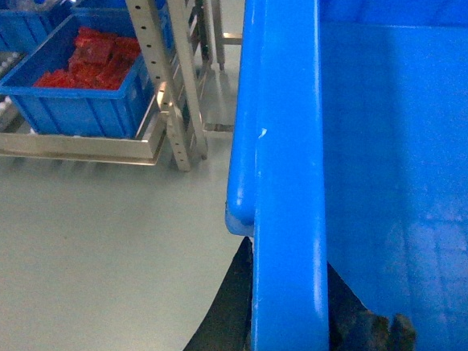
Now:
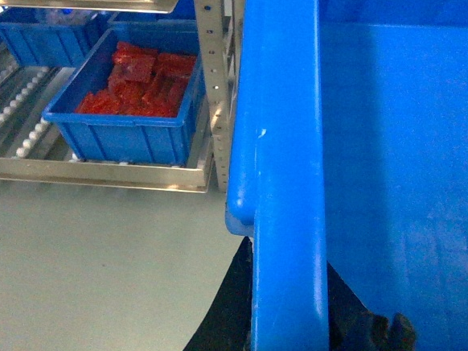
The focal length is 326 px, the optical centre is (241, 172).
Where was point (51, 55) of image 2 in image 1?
[21, 41]
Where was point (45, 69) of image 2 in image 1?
[15, 55]
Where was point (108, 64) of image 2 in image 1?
[69, 47]
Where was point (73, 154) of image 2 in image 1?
[31, 129]
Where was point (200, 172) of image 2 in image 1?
[146, 144]
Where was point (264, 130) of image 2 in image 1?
moved
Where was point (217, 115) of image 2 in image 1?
[161, 91]
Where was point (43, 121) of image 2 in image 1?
[6, 99]
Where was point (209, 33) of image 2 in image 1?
[136, 6]
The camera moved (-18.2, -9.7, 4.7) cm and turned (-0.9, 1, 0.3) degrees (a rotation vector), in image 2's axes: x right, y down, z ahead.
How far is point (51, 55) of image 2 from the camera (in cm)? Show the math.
Match in image 1: (21, 41)
Lens distortion: small
With the camera's turn undone = (21, 41) rotated by (0.9, -1, -0.3) degrees = (10, 35)
Shift in x = 10 - 51 = -41 px
Pixels from centre = 10 - 241 = -231 px
Depth = (focal length * move right - pixels from centre * move ahead) / shift = (326 * (-18.2) - (-231) * 4.7) / (-41) = (-5933.2 - (-1085.7)) / (-41) = -4847.5 / (-41) = 118.2 cm
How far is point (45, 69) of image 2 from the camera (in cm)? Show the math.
Match in image 1: (15, 55)
Lens distortion: small
With the camera's turn undone = (15, 55) rotated by (0.9, -1, -0.3) degrees = (4, 49)
Shift in x = 4 - 45 = -41 px
Pixels from centre = 4 - 241 = -237 px
Depth = (focal length * move right - pixels from centre * move ahead) / shift = (326 * (-18.2) - (-237) * 4.7) / (-41) = (-5933.2 - (-1113.9)) / (-41) = -4819.3 / (-41) = 117.5 cm
